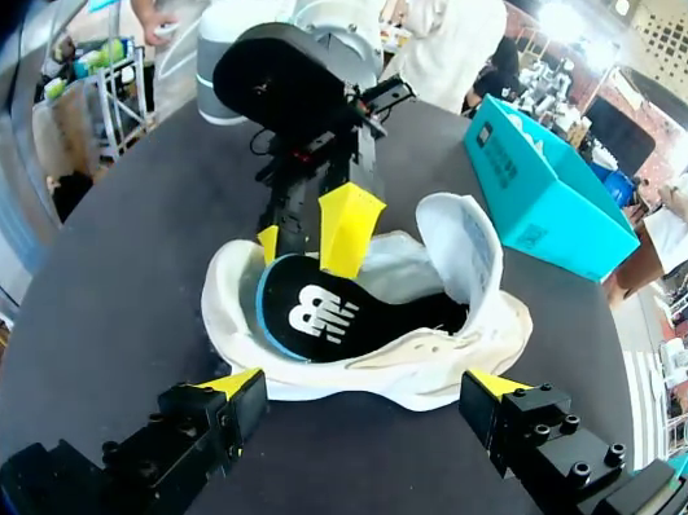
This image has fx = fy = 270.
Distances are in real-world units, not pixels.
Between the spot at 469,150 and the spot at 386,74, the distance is 82.5 centimeters.
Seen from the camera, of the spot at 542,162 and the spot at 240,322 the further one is the spot at 542,162.
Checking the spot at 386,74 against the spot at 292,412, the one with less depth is the spot at 292,412.
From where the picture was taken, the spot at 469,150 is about 53.4 centimeters away.
